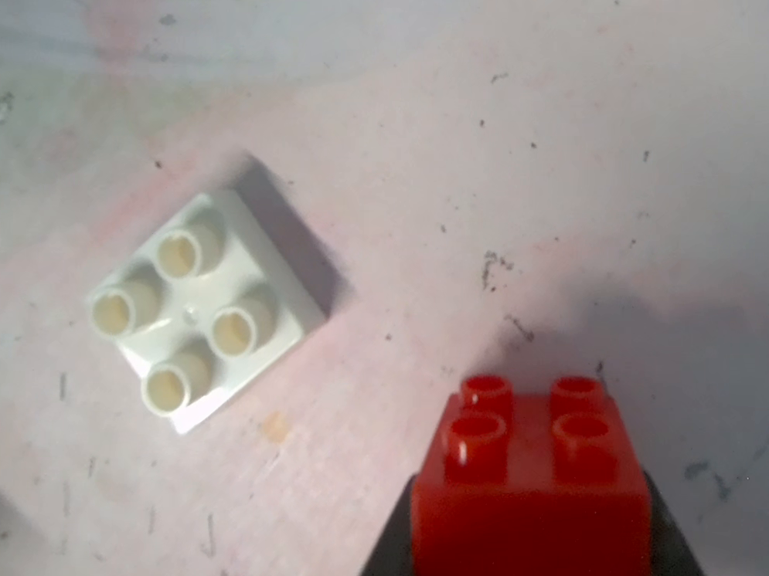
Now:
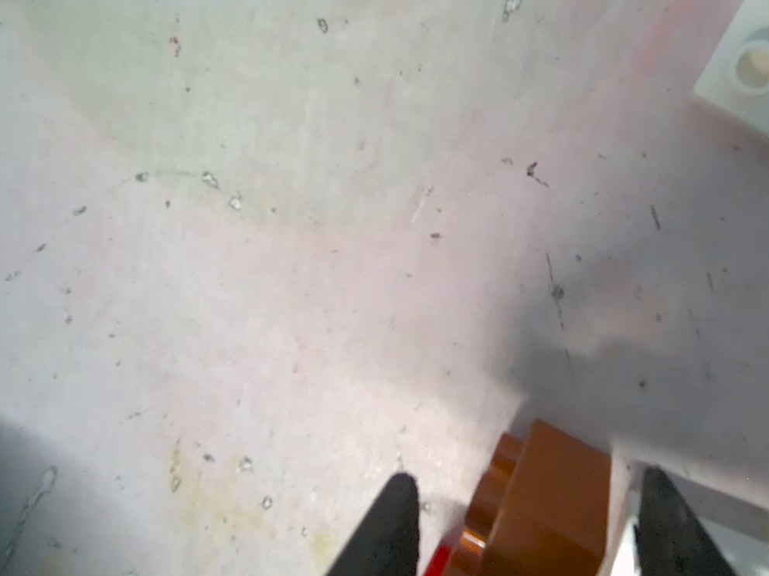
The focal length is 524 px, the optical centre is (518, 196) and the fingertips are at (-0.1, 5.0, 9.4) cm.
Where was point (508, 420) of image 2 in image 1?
out of view
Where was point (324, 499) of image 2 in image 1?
out of view
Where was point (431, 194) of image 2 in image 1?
out of view
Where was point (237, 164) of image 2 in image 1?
out of view
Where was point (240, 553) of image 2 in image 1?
out of view
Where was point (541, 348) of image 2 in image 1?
out of view
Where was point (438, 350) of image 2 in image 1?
out of view
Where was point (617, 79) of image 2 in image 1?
[70, 238]
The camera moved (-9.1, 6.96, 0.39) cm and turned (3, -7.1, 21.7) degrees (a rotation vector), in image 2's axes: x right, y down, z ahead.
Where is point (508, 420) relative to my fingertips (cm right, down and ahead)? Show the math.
Same point in image 1: out of view, so can't triangulate
Estimated depth ≈ 12.2 cm
Right of the camera ≈ -0.3 cm
Down from the camera ≈ 4.9 cm
From the fingertips = (right, down, depth) - fingertips = (-0.3, 4.9, 12.2) - (-0.1, 5.0, 9.4) = (-0.2, -0.1, 2.8) cm
Between the fingers? no
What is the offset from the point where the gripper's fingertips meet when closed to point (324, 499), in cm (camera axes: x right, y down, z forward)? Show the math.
Same point in image 1: out of view, so can't triangulate
Estimated depth ≈ 13.3 cm
Right of the camera ≈ -4.9 cm
Down from the camera ≈ 7.2 cm
From the fingertips = (right, down, depth) - fingertips = (-4.9, 7.2, 13.3) - (-0.1, 5.0, 9.4) = (-4.8, 2.2, 3.9) cm
Between the fingers? no
